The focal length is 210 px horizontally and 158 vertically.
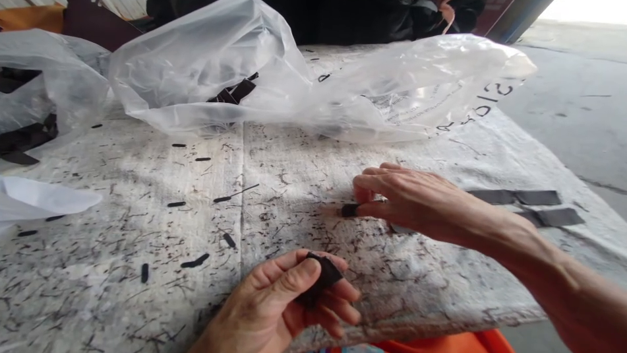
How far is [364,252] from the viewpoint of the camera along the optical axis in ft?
0.820

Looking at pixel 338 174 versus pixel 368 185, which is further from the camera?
pixel 338 174

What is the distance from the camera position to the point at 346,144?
0.307 metres

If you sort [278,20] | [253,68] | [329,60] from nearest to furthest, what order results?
[278,20]
[253,68]
[329,60]

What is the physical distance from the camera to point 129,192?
230 millimetres

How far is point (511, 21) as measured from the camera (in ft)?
5.232

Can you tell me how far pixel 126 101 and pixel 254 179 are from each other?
0.194 metres

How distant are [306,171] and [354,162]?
0.069 metres

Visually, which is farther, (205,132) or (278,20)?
(205,132)

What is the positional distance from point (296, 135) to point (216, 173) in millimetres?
137

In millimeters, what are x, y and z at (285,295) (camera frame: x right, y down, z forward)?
(-22, 113, 171)

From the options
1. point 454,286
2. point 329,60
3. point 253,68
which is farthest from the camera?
point 329,60

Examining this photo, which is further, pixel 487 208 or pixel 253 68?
pixel 253 68

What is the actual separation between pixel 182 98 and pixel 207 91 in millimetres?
38

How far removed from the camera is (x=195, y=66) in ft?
0.705

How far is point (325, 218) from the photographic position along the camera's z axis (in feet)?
0.847

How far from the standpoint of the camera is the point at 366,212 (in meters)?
0.243

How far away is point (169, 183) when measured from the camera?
0.780 ft

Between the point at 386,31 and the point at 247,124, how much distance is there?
0.487 m

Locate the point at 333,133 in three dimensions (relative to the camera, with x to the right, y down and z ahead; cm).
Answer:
(2.7, -8.3, 29.2)

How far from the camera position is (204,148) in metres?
0.272

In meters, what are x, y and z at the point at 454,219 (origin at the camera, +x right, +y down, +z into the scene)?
(0.102, 0.039, 0.176)

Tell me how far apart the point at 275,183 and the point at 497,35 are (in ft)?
8.354
